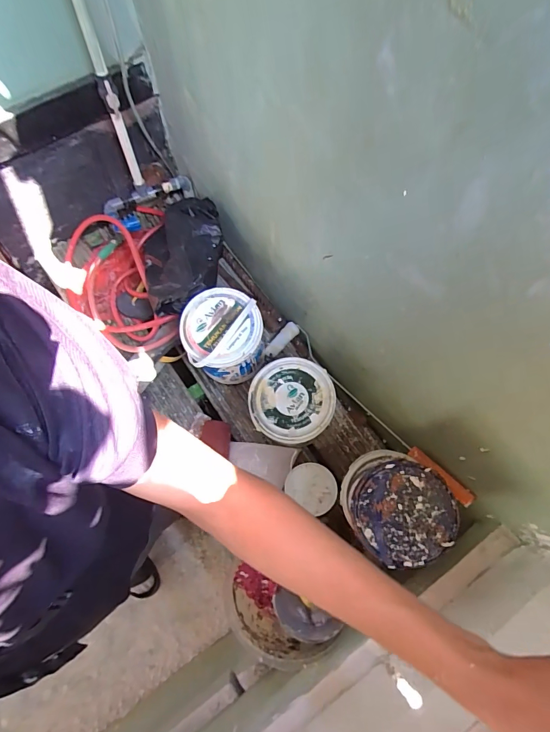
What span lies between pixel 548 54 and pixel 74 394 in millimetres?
381

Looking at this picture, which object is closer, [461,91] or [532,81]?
[532,81]

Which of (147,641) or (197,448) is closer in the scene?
(197,448)

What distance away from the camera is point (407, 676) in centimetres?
55.5

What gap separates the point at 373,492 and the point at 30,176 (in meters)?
0.991

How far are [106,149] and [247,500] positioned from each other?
3.101ft

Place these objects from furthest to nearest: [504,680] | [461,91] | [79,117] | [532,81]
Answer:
[79,117] → [461,91] → [532,81] → [504,680]

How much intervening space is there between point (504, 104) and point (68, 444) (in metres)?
0.408

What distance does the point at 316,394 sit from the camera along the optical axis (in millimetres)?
819

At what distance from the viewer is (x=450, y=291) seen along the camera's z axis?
50.2cm

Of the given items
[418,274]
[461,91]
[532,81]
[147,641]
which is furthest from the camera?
[147,641]

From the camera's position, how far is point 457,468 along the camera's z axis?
0.728 metres

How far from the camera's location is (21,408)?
0.636 ft

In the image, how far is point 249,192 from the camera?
0.914 metres

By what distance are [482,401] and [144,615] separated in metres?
1.329

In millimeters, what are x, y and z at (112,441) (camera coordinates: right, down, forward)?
(-105, 49, 251)

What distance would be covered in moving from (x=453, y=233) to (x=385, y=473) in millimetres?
348

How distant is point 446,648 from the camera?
26.8 centimetres

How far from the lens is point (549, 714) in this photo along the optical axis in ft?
0.752

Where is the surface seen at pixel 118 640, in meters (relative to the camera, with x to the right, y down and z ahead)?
(-0.530, 0.930, 1.272)

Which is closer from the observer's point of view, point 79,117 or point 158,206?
point 79,117

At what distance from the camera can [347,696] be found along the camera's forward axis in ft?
1.918

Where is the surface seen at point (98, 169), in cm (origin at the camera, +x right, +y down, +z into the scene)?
(-43.2, -47.7, 98.5)
